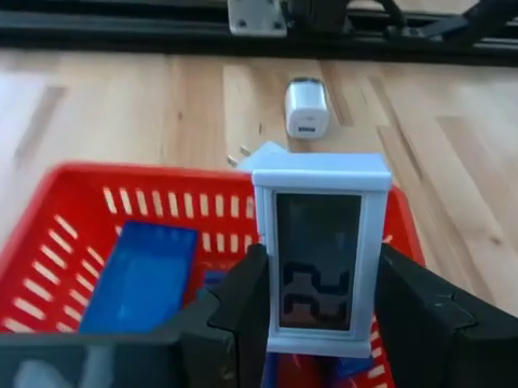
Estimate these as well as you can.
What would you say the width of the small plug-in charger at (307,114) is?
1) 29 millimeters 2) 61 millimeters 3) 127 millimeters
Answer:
1
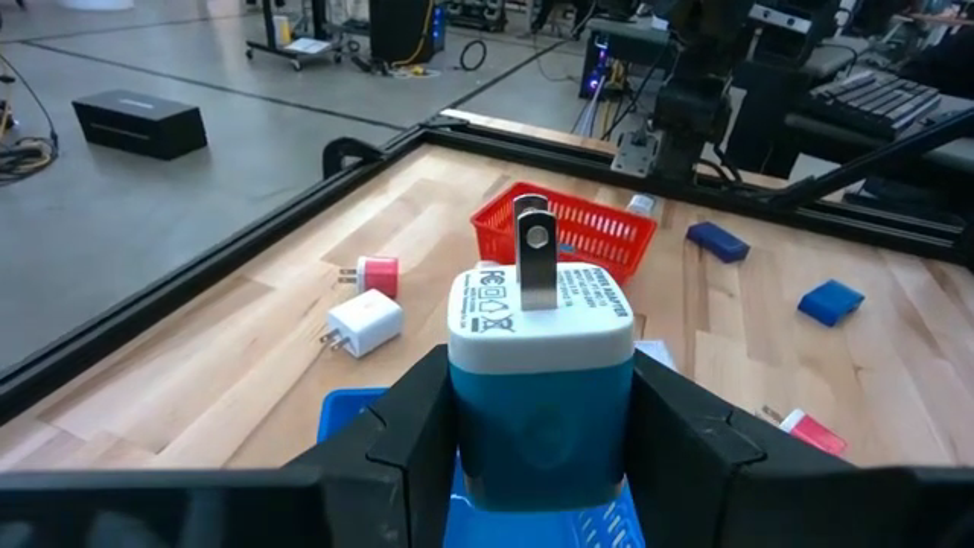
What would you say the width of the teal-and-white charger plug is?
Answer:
31 millimeters
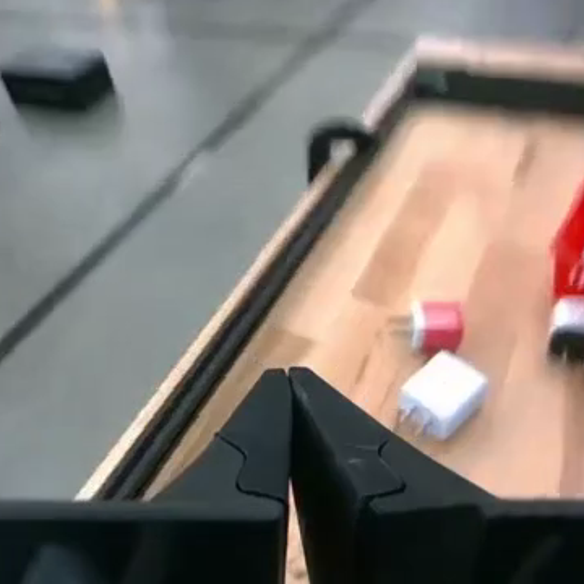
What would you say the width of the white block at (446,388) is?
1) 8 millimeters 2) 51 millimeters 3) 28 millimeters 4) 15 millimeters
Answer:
2
